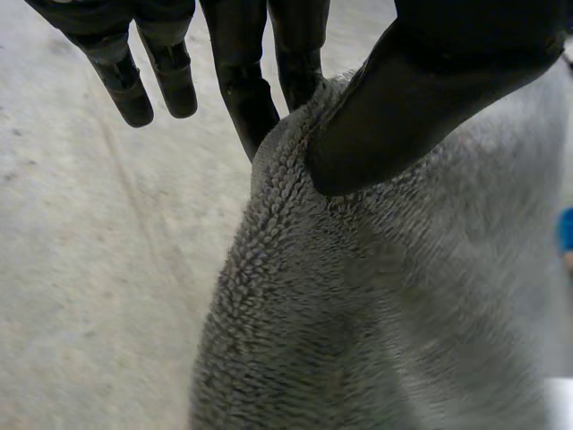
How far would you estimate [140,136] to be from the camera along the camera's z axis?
698 mm

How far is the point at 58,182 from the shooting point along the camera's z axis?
23.37 inches

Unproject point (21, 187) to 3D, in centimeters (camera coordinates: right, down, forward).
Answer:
(-43.2, -4.9, 56.6)

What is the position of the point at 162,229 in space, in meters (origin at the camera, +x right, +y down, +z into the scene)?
(-0.227, 0.021, 0.638)

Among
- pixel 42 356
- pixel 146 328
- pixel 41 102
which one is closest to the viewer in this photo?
pixel 42 356

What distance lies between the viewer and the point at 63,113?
65.0 cm

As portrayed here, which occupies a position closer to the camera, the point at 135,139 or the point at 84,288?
the point at 84,288

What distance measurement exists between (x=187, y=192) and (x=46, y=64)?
370 millimetres

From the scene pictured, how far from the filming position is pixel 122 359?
1.729ft

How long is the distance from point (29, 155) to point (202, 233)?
319 mm

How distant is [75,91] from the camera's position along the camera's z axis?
679 millimetres

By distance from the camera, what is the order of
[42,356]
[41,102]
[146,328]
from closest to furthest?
1. [42,356]
2. [146,328]
3. [41,102]

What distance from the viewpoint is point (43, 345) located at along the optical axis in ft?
1.617

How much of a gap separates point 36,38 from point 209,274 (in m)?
0.582

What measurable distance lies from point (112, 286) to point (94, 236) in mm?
90

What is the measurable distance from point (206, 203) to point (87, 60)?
38.6 centimetres

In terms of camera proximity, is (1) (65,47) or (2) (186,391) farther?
(1) (65,47)

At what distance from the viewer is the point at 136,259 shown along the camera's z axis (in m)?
0.597

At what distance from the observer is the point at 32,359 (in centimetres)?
48.1

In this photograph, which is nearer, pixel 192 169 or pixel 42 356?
pixel 42 356

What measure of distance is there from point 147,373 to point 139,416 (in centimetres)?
5.8

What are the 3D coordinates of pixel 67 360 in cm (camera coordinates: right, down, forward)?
(-31.4, 20.4, 49.8)

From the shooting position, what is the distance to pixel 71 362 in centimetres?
49.8
